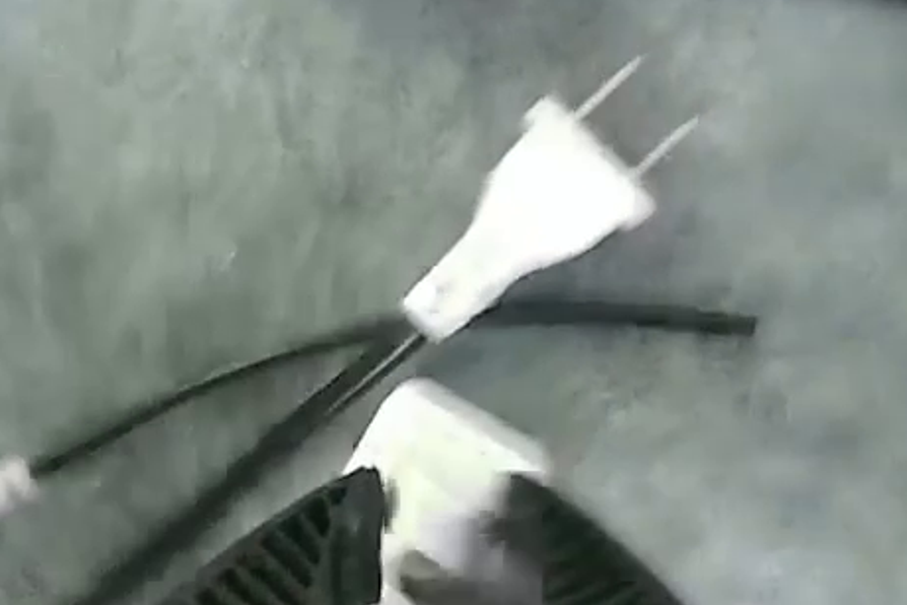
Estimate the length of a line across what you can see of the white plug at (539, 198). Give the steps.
Real size ≈ 1.9 cm
Opposite edges: (511, 150), (574, 257)
Size in pixels = √((574 − 511)² + (257 − 150)²) = 124 px
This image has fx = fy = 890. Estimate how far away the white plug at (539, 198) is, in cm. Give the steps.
Depth = focal length × real size / size in pixels = 890 × 1.9 / 124 = 13.6 cm
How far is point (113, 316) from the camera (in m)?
0.15
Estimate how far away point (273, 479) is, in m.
0.16
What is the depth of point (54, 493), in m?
0.16
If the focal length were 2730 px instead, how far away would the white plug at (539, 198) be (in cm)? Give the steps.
Depth = focal length × real size / size in pixels = 2730 × 1.9 / 124 = 41.8 cm
